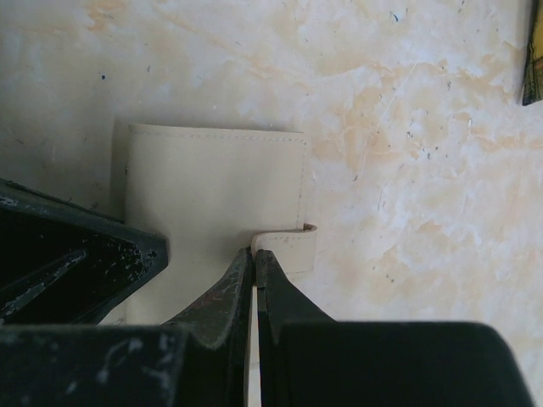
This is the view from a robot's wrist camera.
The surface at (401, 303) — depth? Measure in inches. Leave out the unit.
8.8
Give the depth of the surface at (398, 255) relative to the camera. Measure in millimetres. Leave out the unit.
217
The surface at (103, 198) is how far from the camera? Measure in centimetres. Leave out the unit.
13.9
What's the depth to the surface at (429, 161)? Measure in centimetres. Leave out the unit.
21.7
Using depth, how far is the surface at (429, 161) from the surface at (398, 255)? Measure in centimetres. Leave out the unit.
5.8
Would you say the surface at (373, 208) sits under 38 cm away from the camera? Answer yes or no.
Yes
